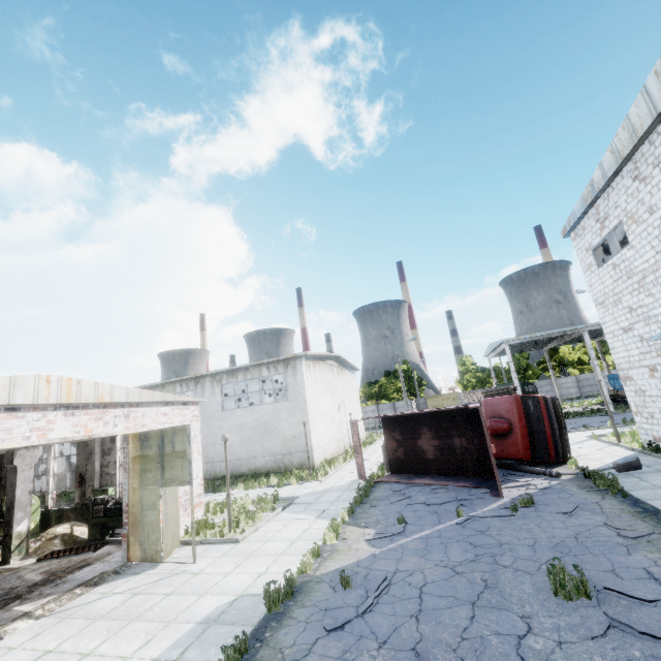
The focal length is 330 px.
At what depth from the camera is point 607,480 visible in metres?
10.7

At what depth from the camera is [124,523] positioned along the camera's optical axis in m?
10.6

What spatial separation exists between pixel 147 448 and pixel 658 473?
17488 mm

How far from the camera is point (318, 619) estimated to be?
620cm

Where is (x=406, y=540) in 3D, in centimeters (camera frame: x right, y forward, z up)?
(209, 910, -579)

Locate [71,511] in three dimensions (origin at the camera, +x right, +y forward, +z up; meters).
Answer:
(-12.15, 15.52, -8.51)

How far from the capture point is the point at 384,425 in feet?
58.6

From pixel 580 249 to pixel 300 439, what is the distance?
65.7ft

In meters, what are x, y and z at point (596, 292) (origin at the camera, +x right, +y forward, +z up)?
(13.19, 16.39, 1.87)

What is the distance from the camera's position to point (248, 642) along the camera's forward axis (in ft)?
19.1

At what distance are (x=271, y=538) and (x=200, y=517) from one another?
171 inches

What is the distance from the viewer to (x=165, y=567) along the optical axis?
9.71m

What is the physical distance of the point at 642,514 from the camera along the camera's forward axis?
8414 mm

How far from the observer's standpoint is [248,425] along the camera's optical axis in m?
24.5

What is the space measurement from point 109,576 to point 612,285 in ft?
71.6

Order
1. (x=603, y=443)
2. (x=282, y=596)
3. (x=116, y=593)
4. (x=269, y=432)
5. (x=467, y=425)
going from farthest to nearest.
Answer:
(x=269, y=432) → (x=603, y=443) → (x=467, y=425) → (x=116, y=593) → (x=282, y=596)

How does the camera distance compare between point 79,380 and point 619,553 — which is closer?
point 619,553

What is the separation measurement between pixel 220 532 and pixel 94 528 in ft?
18.1

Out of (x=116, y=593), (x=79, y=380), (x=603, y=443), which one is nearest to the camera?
(x=116, y=593)

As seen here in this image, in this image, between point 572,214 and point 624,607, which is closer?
point 624,607

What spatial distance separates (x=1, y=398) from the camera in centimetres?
797

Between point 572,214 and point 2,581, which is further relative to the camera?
point 572,214

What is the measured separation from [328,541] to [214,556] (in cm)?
358
